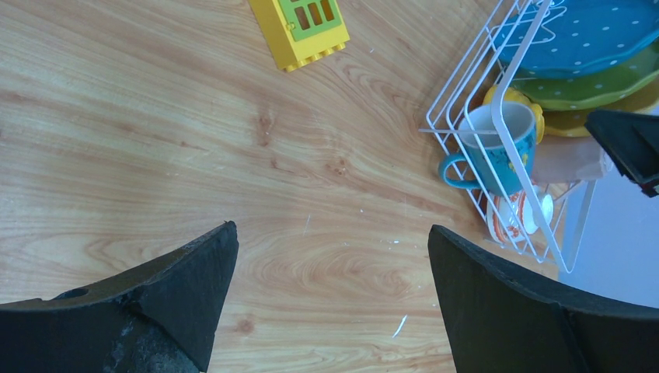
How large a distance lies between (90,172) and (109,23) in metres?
0.098

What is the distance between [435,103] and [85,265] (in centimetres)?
38.0

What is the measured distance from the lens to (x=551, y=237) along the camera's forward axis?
0.411m

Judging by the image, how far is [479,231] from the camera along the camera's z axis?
0.525 metres

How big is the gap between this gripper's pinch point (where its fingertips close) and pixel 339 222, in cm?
19.6

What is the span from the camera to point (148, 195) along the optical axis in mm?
234

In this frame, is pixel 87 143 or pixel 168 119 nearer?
pixel 87 143

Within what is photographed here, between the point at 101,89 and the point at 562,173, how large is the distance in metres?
0.565

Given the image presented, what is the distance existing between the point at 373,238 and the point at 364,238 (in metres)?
0.013

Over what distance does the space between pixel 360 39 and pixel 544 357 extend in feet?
1.135

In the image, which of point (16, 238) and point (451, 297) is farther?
point (16, 238)

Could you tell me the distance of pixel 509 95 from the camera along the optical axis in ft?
1.497

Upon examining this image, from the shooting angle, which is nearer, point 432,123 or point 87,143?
point 87,143

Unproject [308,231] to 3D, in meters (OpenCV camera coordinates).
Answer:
(-0.025, 0.039, 0.321)

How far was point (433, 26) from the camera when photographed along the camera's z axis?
43.1 cm

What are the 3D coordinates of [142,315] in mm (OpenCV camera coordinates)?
(-43, 28, 74)

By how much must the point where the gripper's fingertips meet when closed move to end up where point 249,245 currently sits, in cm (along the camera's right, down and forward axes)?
(-7.1, 2.9, 13.4)

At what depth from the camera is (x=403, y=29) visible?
1.297ft

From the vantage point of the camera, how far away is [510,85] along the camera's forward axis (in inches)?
19.44

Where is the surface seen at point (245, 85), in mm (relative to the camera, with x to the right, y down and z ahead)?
(-74, -86, 276)

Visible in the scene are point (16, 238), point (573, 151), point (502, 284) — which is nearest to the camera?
point (502, 284)

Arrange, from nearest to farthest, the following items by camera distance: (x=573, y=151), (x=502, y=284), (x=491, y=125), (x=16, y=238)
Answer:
(x=502, y=284) < (x=16, y=238) < (x=491, y=125) < (x=573, y=151)

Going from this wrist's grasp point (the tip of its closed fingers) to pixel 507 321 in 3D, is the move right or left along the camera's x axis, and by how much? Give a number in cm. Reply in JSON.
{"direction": "right", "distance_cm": 4.4}

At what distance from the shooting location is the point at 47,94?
7.81 inches

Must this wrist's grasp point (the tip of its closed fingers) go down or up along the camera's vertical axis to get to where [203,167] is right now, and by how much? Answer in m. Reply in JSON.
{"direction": "up", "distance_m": 0.035}

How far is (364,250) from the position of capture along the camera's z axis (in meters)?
0.369

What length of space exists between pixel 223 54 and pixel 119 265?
0.173m
